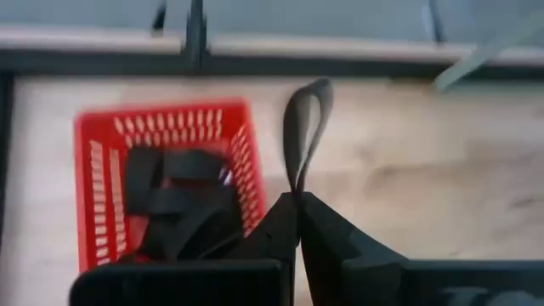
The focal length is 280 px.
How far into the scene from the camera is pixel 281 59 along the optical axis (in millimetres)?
264

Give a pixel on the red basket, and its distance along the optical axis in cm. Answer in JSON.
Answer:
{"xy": [101, 161], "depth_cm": 19.0}

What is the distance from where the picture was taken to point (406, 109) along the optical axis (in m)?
0.298

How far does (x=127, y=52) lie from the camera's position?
0.228 m

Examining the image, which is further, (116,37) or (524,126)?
(524,126)

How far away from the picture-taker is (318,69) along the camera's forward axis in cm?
27.6

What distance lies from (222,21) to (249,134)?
0.485 ft

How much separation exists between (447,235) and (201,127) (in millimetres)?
261

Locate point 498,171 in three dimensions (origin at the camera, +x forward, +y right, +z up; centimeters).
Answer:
(30.7, 25.3, -1.8)

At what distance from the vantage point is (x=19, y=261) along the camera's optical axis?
0.197m

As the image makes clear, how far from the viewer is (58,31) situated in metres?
0.227

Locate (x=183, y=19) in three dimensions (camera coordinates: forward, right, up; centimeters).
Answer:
(26.2, -8.7, 13.0)

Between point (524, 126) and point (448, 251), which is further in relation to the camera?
point (524, 126)

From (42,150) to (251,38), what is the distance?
0.200 metres

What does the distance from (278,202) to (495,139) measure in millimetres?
340

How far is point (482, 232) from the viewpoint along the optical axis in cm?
28.5

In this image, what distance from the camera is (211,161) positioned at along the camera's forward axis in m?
0.198

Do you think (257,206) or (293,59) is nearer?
(257,206)
